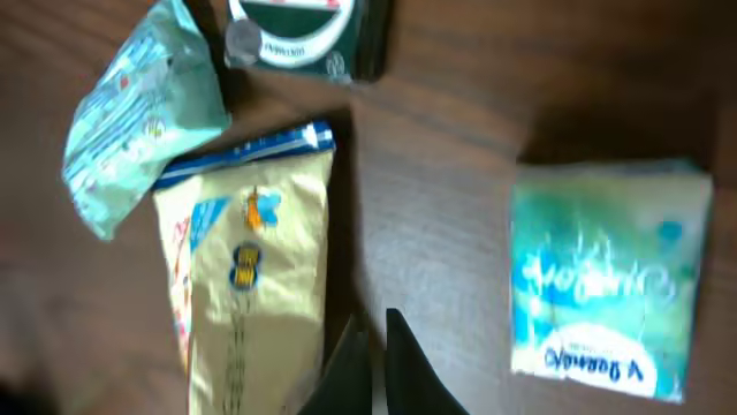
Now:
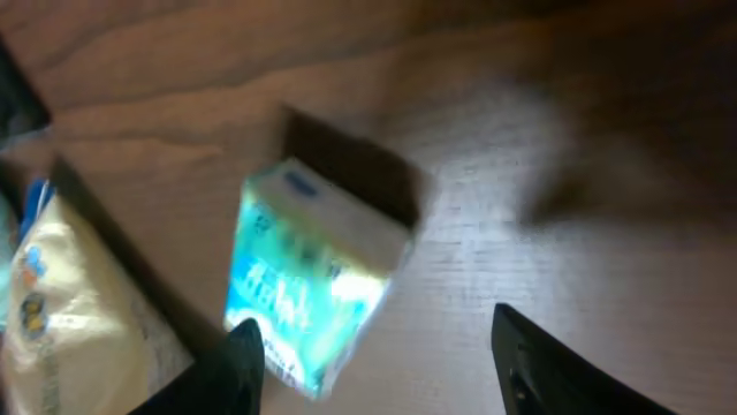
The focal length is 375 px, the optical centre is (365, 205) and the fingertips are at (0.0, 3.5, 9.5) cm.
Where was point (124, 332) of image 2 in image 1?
[318, 325]
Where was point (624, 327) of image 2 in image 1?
out of view
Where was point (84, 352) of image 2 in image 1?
[276, 330]
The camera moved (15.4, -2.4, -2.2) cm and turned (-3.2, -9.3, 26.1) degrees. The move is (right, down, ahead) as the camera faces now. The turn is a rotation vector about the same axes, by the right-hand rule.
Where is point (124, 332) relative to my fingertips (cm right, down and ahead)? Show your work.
In image 1: (318, 325)
Lens distortion: small
With the camera's turn undone = (318, 325) rotated by (3.2, 9.3, -26.1) degrees = (429, 298)
Parallax in x = 429 - 124 = 305 px
Pixels from centre = 429 - 365 = 64 px
Depth = (focal length * move right - pixels from centre * move ahead) / parallax = (375 * 15.4 - 64 * (-2.2)) / 305 = (5775 - (-140.8)) / 305 = 5915.8 / 305 = 19.4 cm
Right of the camera = (x - centre x) * depth / focal length = (124 - 365) * 19.4 / 375 = -12.5 cm
Down from the camera = (y - centre y) * depth / focal length = (332 - 205) * 19.4 / 375 = 6.6 cm
From the fingertips = (right, down, depth) - fingertips = (-12.5, 6.6, 19.4) - (0.0, 3.5, 9.5) = (-12.5, 3.1, 9.9) cm
Between the fingers? no
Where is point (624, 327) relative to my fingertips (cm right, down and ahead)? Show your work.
In image 1: out of view, so can't triangulate
Depth ≈ 11.0 cm
Right of the camera = (x - centre x) * depth / focal length = (624 - 365) * 11.0 / 375 = 7.6 cm
Down from the camera = (y - centre y) * depth / focal length = (327 - 205) * 11.0 / 375 = 3.6 cm
From the fingertips = (right, down, depth) - fingertips = (7.6, 3.6, 11.0) - (0.0, 3.5, 9.5) = (7.6, 0.1, 1.5) cm
Between the fingers? no
